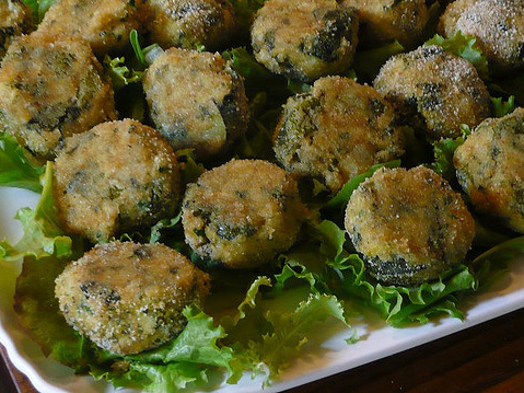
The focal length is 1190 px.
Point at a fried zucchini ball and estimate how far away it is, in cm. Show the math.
Position in the image: (129, 295)
Edges: (58, 301), (208, 288)
Size in the image = √((208 − 58)² + (301 − 288)²) = 151 px
Real size ≈ 4.9 cm
Distance from the camera = focal length × real size ÷ size in the image = 1190 × 4.9 ÷ 151 = 38.6 cm
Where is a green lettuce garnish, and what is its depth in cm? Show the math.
Position in the image: (392, 296)
Edges: (326, 262), (463, 313)
Size in the image = √((463 − 326)² + (313 − 262)²) = 146 px
Real size ≈ 5.0 cm
Distance from the camera = focal length × real size ÷ size in the image = 1190 × 5.0 ÷ 146 = 40.8 cm
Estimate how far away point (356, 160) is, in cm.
43.7
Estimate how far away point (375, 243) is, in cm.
40.4
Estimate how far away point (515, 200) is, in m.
0.426
